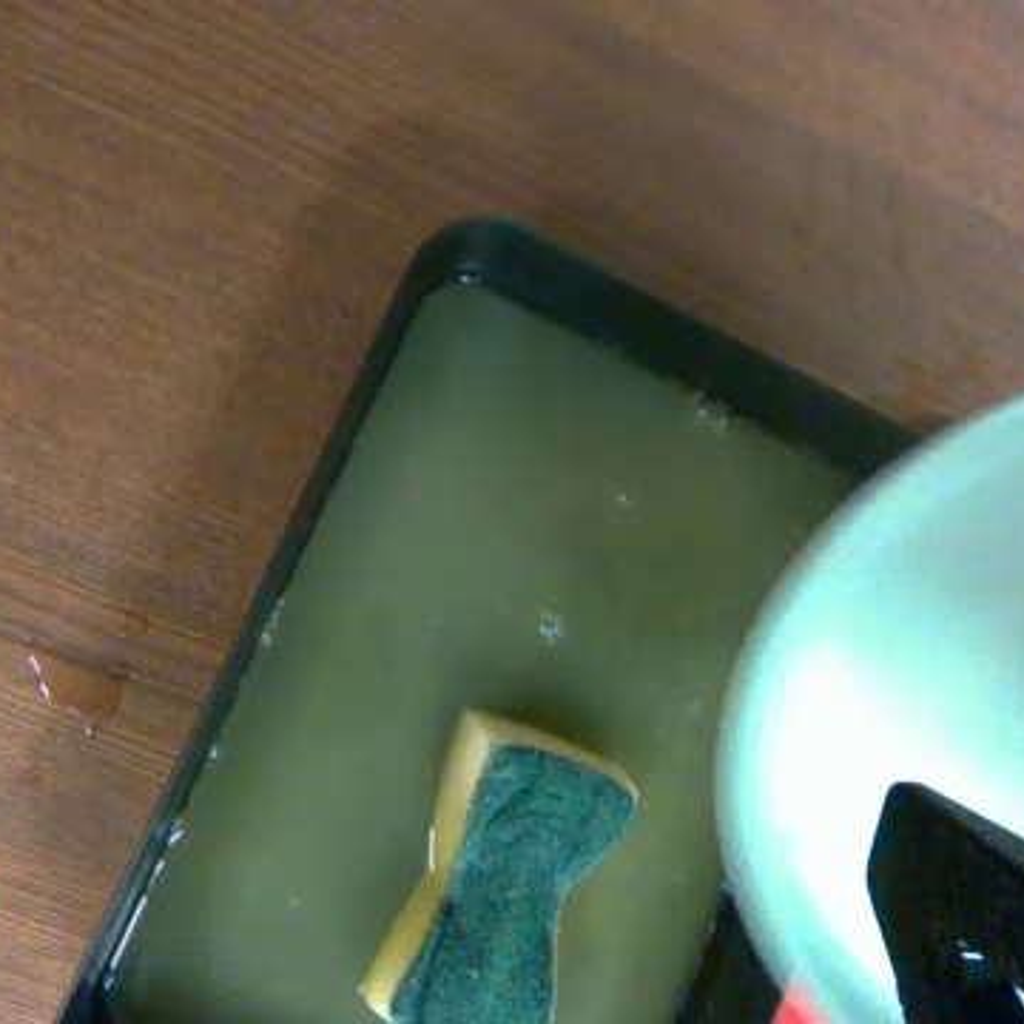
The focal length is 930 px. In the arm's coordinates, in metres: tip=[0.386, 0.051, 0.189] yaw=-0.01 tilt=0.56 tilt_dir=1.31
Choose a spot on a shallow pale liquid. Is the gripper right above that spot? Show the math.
Shallow pale liquid: pixel (564, 527)
Going straight down, the gripper lands at: (324, 672)
Offset right in the image: about 0.078 m
Offset up in the image: about 0.048 m
Image right, in the arm's axes = (cos(yaw), sin(yaw)) = (cos(-0.01), sin(-0.01)) = (1.000, -0.010)
Image up, in the arm's axes = (-sin(yaw), cos(yaw)) = (0.010, 1.000)
Move = offset right * image right + offset up * image up = 0.078 * (1.000, -0.010) + 0.048 * (0.010, 1.000) = (0.078, 0.047) m
Goal = tip + move = (0.386, 0.051) + (0.078, 0.047) = (0.464, 0.098) m
Distance to move = sqrt(0.078^2 + 0.047^2) = 0.091 m
Lined up (within 0.02 m)? 0.091 >= 0.02, so no
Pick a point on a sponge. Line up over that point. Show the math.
Sponge: pixel (539, 800)
Going straight down, the gripper lands at: (324, 672)
Offset right in the image: about 0.062 m
Offset up in the image: about -0.034 m
Image right, in the arm's axes = (cos(yaw), sin(yaw)) = (cos(-0.01), sin(-0.01)) = (1.000, -0.010)
Image up, in the arm's axes = (-sin(yaw), cos(yaw)) = (0.010, 1.000)
Move = offset right * image right + offset up * image up = 0.062 * (1.000, -0.010) + (-0.034) * (0.010, 1.000) = (0.062, -0.035) m
Goal = tip + move = (0.386, 0.051) + (0.062, -0.035) = (0.448, 0.016) m
Distance to move = sqrt(0.062^2 + (-0.035)^2) = 0.071 m
Lined up before moving (within 0.02 m)? 0.071 >= 0.02, so no
